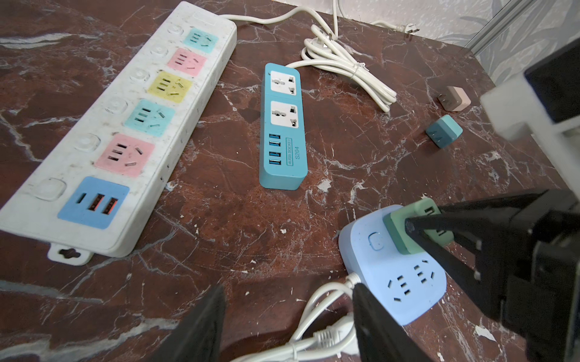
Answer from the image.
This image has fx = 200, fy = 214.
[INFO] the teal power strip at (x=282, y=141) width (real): 0.05 m.
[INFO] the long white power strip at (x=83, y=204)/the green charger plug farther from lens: The green charger plug.
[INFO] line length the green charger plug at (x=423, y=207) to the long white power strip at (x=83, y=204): 0.28 m.
